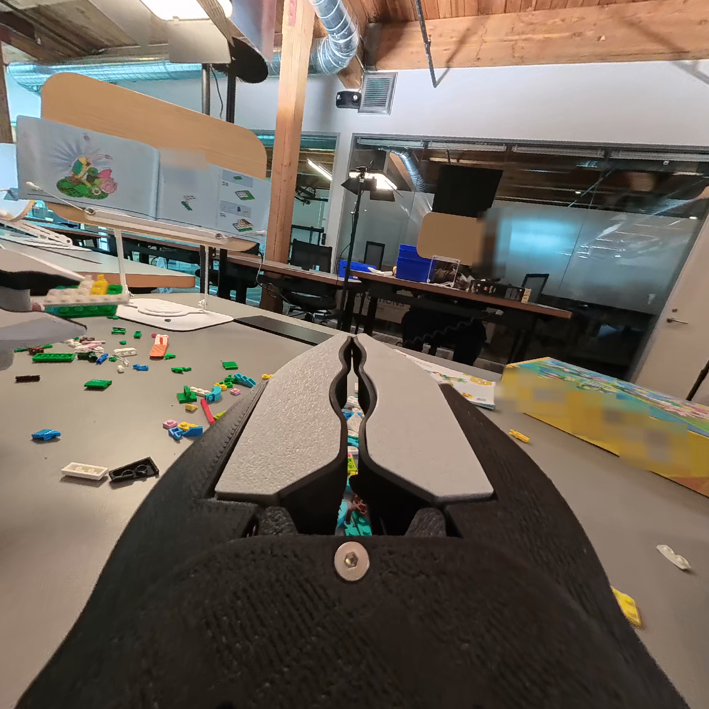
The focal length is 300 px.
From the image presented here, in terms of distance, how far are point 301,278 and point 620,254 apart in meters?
3.378

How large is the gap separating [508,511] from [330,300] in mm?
2969

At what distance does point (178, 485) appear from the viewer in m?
0.064

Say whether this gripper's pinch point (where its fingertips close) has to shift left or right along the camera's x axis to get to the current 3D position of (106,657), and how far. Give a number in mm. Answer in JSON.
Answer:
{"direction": "left", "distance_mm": 33}

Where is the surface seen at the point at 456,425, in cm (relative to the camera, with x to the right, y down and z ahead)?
(2.7, 1.9, 7.9)

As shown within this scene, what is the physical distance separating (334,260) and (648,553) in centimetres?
427.9

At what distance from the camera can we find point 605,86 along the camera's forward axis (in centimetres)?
282.0

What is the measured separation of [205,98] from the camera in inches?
28.80

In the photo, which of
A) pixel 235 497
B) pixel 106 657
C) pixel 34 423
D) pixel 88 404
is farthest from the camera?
pixel 88 404

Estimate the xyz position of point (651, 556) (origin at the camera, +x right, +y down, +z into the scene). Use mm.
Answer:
(219, 149, 219)

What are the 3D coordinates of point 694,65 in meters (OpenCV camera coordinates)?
(2.960, -2.516, 2.593)

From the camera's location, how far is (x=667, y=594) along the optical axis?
191 mm

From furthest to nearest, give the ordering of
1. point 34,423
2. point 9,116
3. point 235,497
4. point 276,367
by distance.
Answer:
point 9,116
point 276,367
point 34,423
point 235,497

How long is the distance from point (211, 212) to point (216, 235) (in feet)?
0.153

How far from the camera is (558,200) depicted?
3.267 meters

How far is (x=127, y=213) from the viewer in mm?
510

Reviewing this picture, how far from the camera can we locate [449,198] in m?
1.508

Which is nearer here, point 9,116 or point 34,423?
point 34,423

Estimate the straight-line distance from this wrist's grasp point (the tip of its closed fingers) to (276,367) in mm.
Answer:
315

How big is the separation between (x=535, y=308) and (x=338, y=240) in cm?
318.5

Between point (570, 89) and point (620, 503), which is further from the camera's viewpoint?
point (570, 89)

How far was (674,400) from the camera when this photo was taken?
0.417m

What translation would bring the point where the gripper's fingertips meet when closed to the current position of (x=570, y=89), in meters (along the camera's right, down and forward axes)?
(2.110, -2.585, 2.765)

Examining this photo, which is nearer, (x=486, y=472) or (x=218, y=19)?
(x=486, y=472)

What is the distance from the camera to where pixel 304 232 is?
169.37 inches

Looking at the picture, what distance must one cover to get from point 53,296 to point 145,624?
0.830 feet

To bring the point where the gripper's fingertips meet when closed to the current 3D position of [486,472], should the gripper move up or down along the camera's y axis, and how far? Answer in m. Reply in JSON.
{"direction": "down", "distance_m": 0.037}
